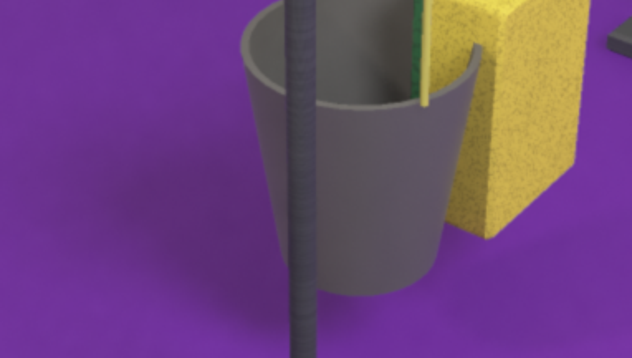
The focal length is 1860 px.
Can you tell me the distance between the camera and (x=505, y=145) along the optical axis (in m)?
0.72

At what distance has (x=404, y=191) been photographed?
68.6 cm

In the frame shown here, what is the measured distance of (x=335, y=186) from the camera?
68.2 cm

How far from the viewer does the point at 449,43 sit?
0.70m

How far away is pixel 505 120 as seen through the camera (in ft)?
2.33

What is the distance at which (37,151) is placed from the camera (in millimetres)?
894

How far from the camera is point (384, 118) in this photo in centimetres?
65.8

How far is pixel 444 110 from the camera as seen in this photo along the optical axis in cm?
67.0

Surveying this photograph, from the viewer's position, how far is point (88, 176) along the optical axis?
87.7 centimetres
